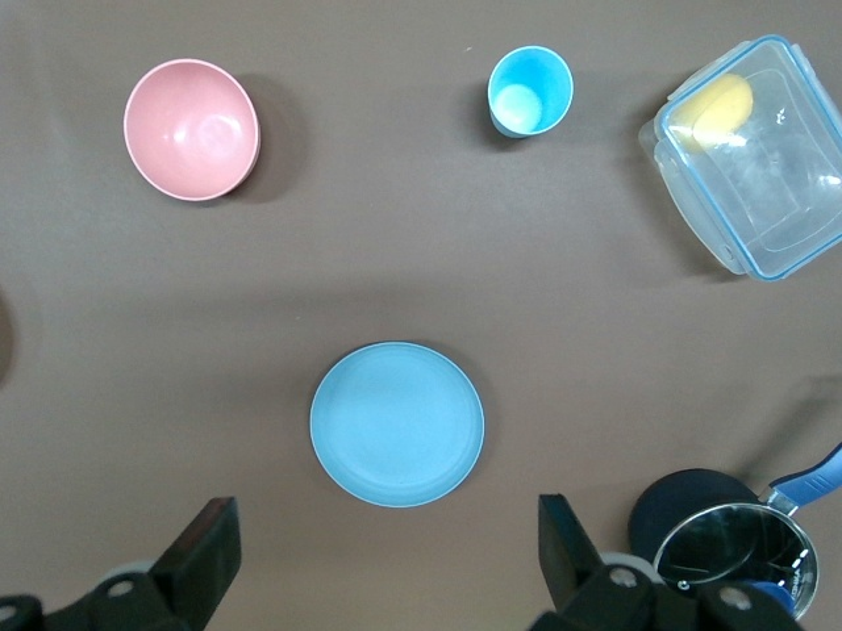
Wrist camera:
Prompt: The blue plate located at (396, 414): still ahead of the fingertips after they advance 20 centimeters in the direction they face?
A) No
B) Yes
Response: B)

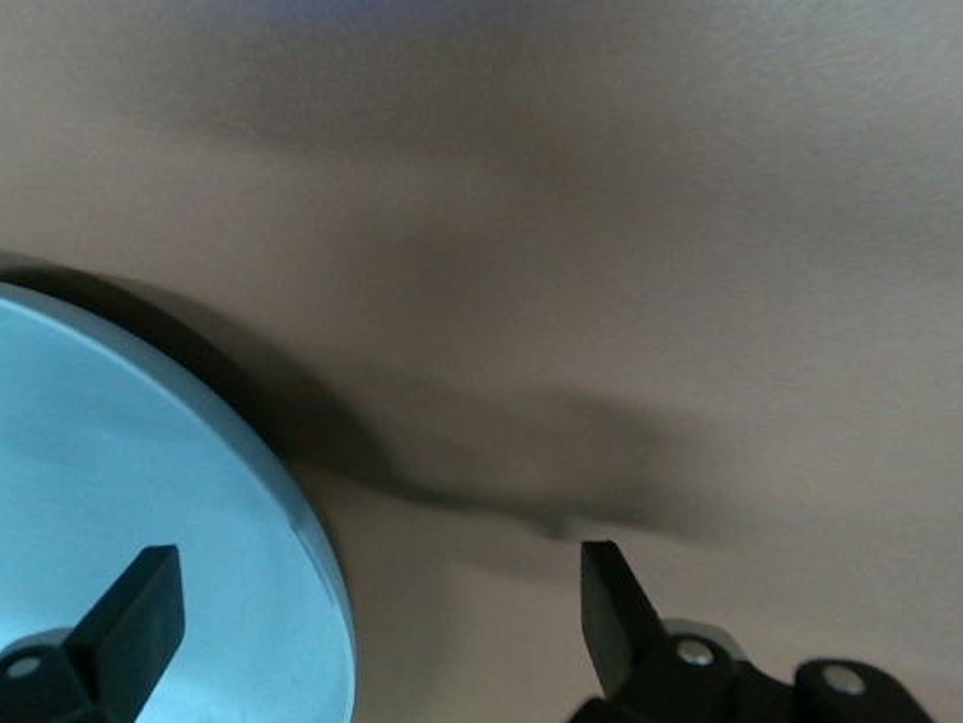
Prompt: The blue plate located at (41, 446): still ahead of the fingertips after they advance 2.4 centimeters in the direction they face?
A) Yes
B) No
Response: A)

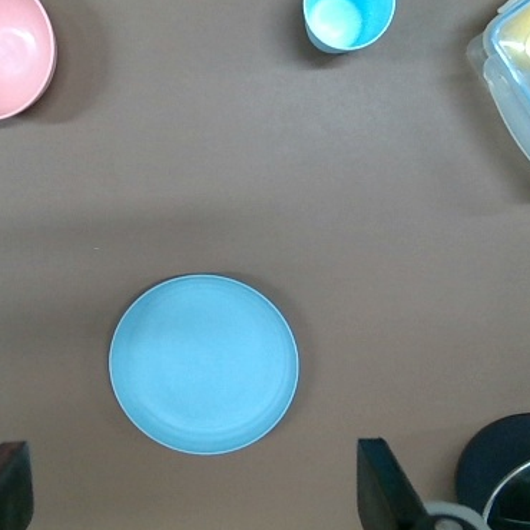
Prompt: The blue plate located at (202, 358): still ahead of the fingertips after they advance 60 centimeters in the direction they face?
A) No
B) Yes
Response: A)

